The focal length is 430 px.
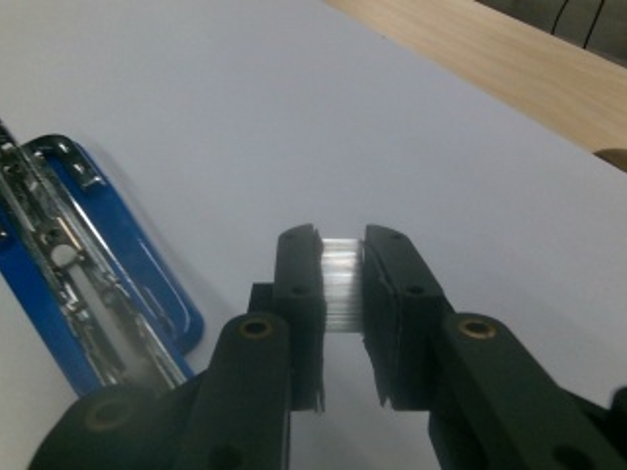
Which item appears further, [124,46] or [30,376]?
[124,46]

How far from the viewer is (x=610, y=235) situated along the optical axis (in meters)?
0.18

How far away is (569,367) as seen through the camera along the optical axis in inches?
5.98

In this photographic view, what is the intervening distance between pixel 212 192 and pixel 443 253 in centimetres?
10.7

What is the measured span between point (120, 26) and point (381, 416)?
281mm

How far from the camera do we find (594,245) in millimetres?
177

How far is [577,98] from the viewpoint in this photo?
253 millimetres

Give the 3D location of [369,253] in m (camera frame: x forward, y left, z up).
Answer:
(0.094, -0.012, -0.004)

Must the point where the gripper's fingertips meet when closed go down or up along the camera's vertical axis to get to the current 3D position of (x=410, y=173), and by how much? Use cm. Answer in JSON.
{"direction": "up", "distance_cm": 3.5}

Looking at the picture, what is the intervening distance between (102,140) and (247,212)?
3.73 inches

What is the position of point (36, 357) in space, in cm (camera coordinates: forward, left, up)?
(16.0, 10.7, -4.7)

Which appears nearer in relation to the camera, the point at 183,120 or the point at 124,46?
the point at 183,120

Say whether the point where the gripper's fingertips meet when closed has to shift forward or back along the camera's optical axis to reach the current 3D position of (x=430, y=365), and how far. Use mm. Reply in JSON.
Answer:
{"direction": "back", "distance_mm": 36}

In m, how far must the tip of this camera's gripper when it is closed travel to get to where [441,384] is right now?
0.05

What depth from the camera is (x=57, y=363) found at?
0.497ft

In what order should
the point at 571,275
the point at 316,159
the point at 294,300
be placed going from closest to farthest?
the point at 294,300 → the point at 571,275 → the point at 316,159

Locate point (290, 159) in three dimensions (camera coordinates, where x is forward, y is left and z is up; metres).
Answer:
(0.208, 0.011, 0.037)

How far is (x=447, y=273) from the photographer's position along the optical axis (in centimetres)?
17.3

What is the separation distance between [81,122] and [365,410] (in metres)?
0.21

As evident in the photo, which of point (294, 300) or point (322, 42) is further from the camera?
point (322, 42)

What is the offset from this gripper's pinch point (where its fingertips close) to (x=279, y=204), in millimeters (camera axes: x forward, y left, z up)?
(81, 21, 20)

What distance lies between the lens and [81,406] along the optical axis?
59 millimetres

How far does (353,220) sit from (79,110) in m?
0.17

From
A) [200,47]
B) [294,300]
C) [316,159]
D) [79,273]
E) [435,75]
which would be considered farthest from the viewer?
[200,47]

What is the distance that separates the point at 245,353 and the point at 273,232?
0.405ft

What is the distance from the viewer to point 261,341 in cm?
6.8

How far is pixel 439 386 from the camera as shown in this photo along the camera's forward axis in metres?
0.07
